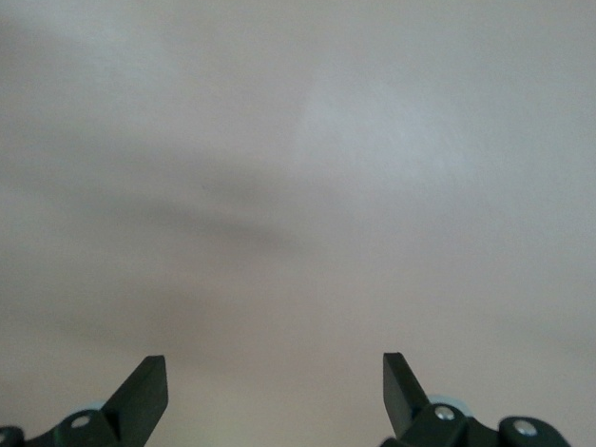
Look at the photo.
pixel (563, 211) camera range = 49.9 centimeters.
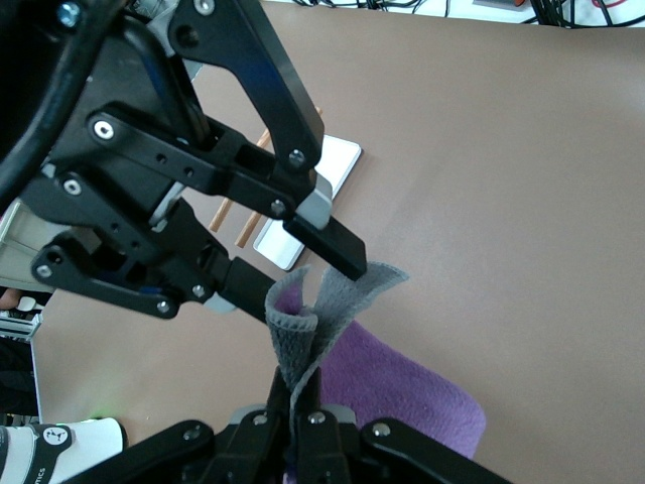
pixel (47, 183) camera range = 13.3 centimeters.
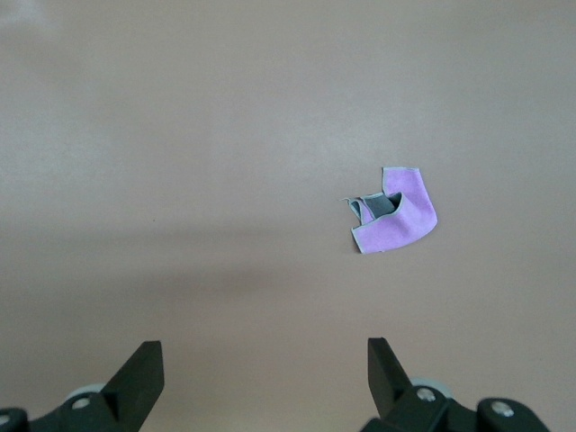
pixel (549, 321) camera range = 65.4 centimeters.
